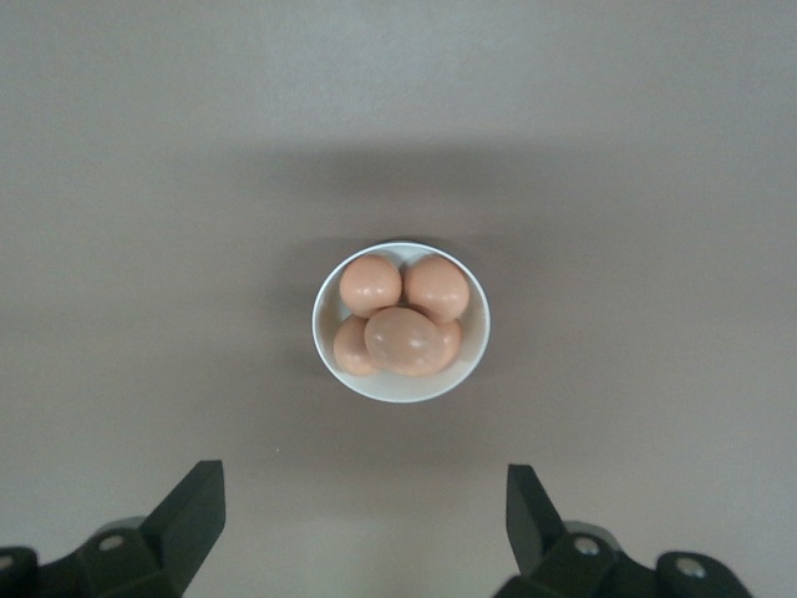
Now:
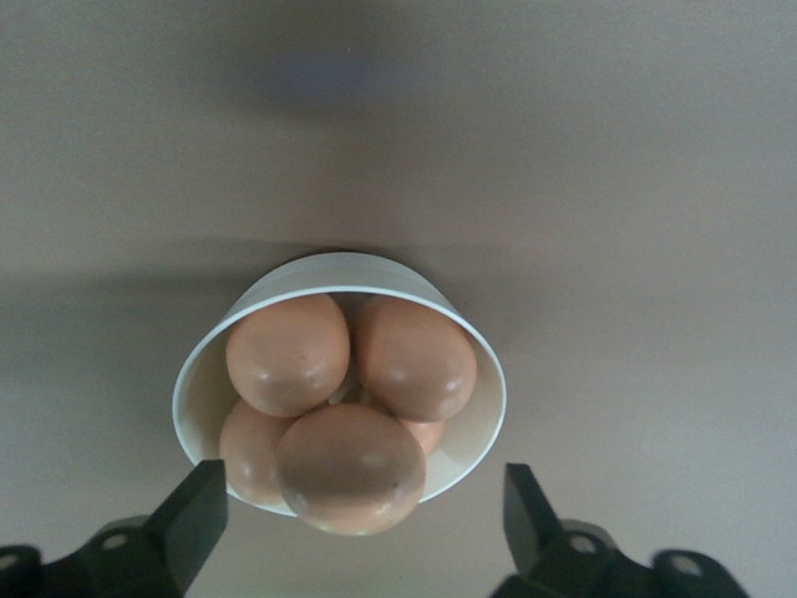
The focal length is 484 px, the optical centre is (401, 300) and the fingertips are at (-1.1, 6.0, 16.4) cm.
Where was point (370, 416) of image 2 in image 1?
[412, 313]
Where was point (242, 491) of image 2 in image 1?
[346, 370]
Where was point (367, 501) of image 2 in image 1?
[410, 354]
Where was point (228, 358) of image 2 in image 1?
[340, 284]
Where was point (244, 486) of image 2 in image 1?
[350, 366]
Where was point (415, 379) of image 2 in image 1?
[436, 296]
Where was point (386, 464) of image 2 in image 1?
[419, 332]
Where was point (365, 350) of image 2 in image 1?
[409, 285]
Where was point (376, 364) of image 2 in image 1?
[416, 291]
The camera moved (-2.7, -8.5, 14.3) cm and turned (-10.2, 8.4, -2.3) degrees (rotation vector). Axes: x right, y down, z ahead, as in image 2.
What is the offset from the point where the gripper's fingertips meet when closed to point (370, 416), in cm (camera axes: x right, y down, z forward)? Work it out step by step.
Same point in image 1: (412, 313)
Lens distortion: small
Corrected for the turn = (412, 313) rotated by (10.2, -8.4, 2.3) degrees = (342, 225)
Disparity in y = 225 − 416 = -191 px
Pixels from centre = 225 − 300 = -75 px
Depth = (focal length × move down − pixels from centre × move ahead) / disparity = (484 × (-8.5) − (-75) × 14.3) / (-191) = (-4114 − (-1072.5)) / (-191) = -3041.5 / (-191) = 15.9 cm
Right of the camera = (x − centre x) × depth / focal length = (370 − 401) × 15.9 / 484 = -1.0 cm
Down from the camera = (y − centre y) × depth / focal length = (416 − 300) × 15.9 / 484 = 3.8 cm
From the fingertips = (right, down, depth) − fingertips = (-1.0, 3.8, 15.9) − (-1.1, 6.0, 16.4) = (0.1, -2.2, -0.5) cm
Between the fingers? no
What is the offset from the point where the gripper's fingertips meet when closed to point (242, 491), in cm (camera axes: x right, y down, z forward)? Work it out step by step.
Same point in image 1: (346, 370)
Lens distortion: small
Corrected for the turn = (346, 370) rotated by (10.2, -8.4, 2.3) degrees = (272, 280)
Disparity in y = 280 − 491 = -211 px
Pixels from centre = 280 − 300 = -20 px
Depth = (focal length × move down − pixels from centre × move ahead) / disparity = (484 × (-8.5) − (-20) × 14.3) / (-211) = (-4114 − (-286)) / (-211) = -3828 / (-211) = 18.1 cm
Right of the camera = (x − centre x) × depth / focal length = (242 − 401) × 18.1 / 484 = -5.9 cm
Down from the camera = (y − centre y) × depth / focal length = (491 − 300) × 18.1 / 484 = 7.1 cm
From the fingertips = (right, down, depth) − fingertips = (-5.9, 7.1, 18.1) − (-1.1, 6.0, 16.4) = (-4.8, 1.1, 1.7) cm
Between the fingers? no
